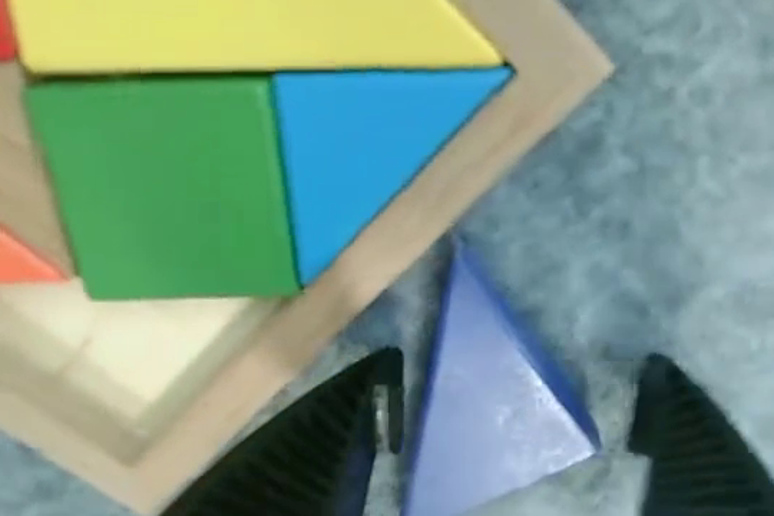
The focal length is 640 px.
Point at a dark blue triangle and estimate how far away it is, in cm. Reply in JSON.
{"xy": [505, 419], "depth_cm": 11.7}
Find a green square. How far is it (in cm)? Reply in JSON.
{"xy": [164, 164], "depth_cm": 9.7}
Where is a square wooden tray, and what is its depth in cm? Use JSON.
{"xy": [129, 393], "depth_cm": 12.4}
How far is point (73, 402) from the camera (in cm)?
12.4
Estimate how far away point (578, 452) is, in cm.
11.9
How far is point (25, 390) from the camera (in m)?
0.12
